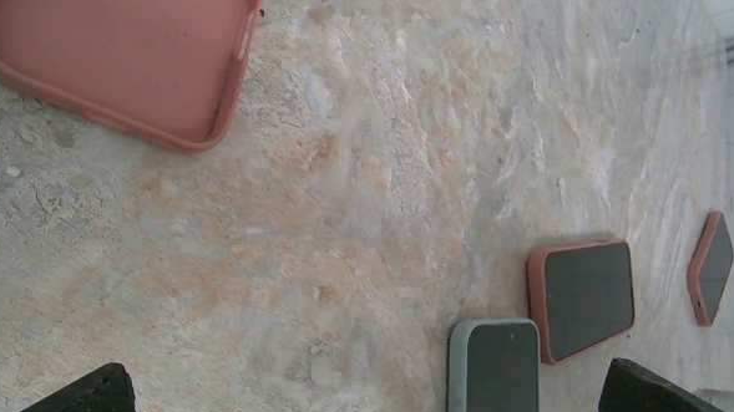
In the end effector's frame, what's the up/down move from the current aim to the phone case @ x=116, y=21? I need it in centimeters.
up 5.8

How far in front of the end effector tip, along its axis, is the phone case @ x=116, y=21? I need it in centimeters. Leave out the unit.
9.8

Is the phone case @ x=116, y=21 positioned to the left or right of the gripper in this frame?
left

